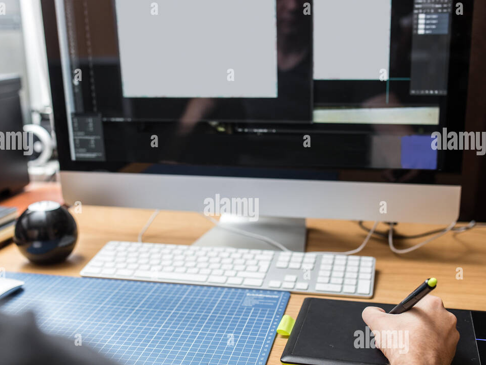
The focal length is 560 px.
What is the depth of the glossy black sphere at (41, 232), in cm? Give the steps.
Endpoints: (13, 232), (77, 232)
Real size ~ 11.4 cm
Size in pixels = 77 - 13 = 64 px
Distance = focal length * real size / size in pixels = 560 * 11.4 / 64 = 99.8 cm
